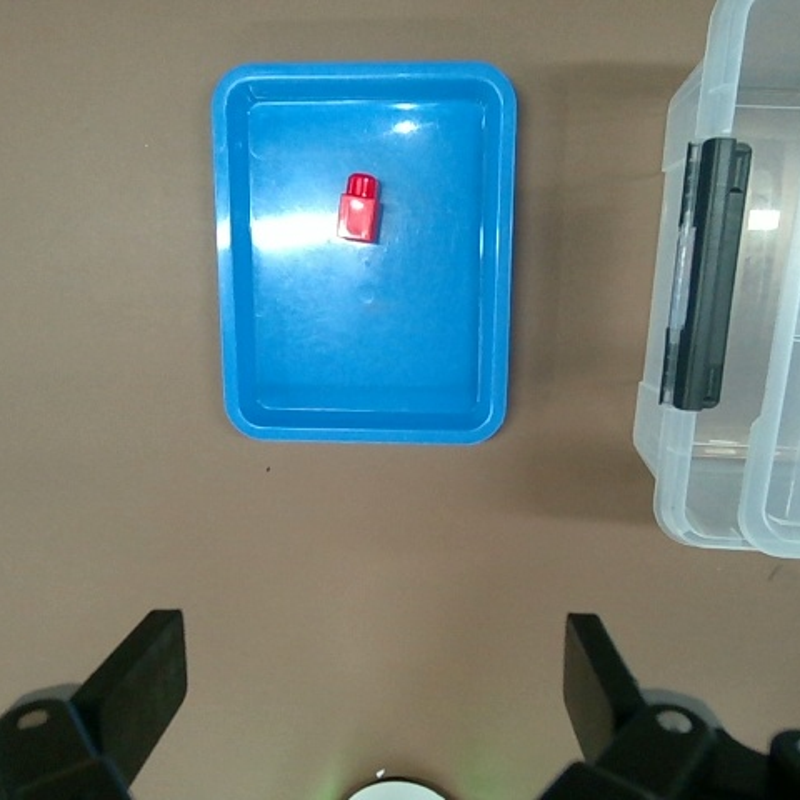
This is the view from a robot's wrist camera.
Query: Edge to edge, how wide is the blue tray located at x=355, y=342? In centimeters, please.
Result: I'd estimate 26 centimeters.
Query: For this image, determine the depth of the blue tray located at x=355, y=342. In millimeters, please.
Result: Roughly 618 millimeters.
